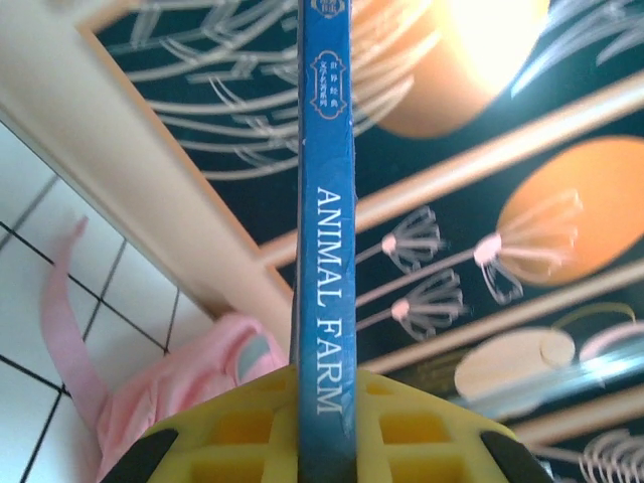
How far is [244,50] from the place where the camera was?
0.401 metres

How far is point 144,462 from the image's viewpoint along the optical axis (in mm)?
56

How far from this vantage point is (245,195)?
0.504 m

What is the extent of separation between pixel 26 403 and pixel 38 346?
4.5cm

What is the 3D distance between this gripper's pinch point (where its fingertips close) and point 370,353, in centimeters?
68.4

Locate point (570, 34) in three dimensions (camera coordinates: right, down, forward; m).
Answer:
(0.271, -0.227, 0.427)

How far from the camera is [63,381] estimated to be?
32.7 cm

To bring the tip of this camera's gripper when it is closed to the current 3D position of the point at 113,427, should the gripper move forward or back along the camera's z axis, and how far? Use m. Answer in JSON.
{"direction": "forward", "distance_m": 0.231}

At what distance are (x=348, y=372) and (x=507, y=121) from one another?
19.92 inches

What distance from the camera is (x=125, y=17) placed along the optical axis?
0.371 metres

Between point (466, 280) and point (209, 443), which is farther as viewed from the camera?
point (466, 280)

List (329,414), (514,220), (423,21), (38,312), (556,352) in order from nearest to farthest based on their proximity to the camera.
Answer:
(329,414) → (38,312) → (423,21) → (514,220) → (556,352)

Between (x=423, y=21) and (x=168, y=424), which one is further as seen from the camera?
(x=423, y=21)

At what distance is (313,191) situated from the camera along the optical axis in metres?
0.070

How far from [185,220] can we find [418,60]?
1.106ft

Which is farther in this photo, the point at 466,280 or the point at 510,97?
the point at 466,280

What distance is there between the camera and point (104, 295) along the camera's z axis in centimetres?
40.7

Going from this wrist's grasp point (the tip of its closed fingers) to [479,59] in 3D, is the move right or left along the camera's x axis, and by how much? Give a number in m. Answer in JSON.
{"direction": "right", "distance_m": 0.174}

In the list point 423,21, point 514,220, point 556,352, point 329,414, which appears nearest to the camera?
point 329,414

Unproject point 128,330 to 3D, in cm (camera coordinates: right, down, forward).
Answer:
(-20.3, 9.2, 41.9)

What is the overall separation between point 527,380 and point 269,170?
75.1 cm

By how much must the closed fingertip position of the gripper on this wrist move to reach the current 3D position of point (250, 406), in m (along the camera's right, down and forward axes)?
(-0.014, -0.005, -0.022)

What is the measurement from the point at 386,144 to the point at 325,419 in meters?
0.456

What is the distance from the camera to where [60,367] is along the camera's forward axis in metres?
0.330

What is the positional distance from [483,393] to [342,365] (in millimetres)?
956

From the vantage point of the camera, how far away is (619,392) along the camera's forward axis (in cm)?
81.0

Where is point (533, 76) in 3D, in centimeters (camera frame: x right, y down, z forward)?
(24.5, -19.2, 45.2)
